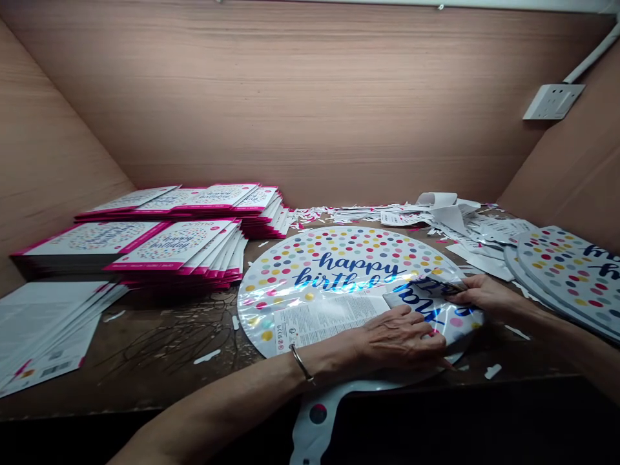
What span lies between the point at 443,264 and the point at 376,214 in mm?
284

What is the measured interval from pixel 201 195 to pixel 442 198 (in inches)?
26.27

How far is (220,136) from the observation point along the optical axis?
1.896ft

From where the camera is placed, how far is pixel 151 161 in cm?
64.3

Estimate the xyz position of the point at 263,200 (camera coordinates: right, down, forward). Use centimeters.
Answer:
(-11.3, -10.9, 53.4)

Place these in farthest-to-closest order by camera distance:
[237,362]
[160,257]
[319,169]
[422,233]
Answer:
1. [319,169]
2. [422,233]
3. [160,257]
4. [237,362]

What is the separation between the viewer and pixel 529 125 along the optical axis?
0.464 metres

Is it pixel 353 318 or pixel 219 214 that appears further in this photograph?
pixel 219 214

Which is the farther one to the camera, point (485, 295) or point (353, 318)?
point (353, 318)

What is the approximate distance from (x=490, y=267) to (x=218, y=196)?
66.9 cm

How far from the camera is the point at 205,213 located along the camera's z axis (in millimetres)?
492

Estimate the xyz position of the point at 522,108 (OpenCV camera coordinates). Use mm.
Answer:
(532, -418, 434)

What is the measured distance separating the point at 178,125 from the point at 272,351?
0.700 meters

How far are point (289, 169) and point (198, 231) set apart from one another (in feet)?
1.126

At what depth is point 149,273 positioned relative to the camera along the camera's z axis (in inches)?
14.93

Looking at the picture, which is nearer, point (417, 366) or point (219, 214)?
point (417, 366)

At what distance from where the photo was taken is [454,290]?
0.295m

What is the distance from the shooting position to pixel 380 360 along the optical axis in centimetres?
23.6

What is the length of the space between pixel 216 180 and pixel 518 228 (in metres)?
0.924

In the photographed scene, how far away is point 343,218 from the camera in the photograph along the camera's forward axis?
627 mm

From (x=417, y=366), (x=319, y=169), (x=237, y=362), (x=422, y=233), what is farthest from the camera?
(x=319, y=169)

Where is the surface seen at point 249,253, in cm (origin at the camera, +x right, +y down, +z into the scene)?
(-13.9, 6.6, 50.6)

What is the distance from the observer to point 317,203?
69.6 cm
